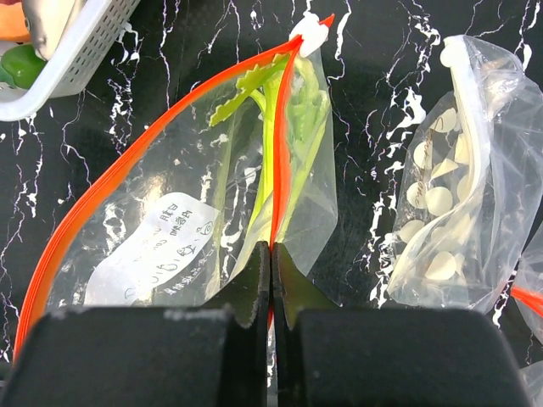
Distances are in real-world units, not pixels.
**Question:** Let me check the distance from pixel (447, 224) to pixel (334, 216). A rough figure will do.
**Answer:** 11 centimeters

**Question:** Between pixel (504, 160) and pixel (3, 139), which is further from where the shot was taken?
**Answer:** pixel (3, 139)

**Question:** How much more depth does pixel (435, 45) have than pixel (520, 205)? A rough figure will do.
**Answer:** 10 centimeters

**Question:** distance camera pixel (447, 224)
A rough figure will do.
**Answer:** 30 centimeters

**Question:** the depth at pixel (334, 216)? A rough figure will do.
**Answer:** 36 centimeters

**Question:** In this picture, how far from the camera is pixel (37, 365)? A rough figure will do.
**Answer:** 3 centimeters

**Question:** How far is it from pixel (435, 45) over to pixel (504, 160)? A rough figure will do.
**Answer:** 17 centimeters

**Question:** What is the Euclidean distance between pixel (520, 205) and pixel (37, 365)? A rough figure will do.
**Answer:** 31 centimeters

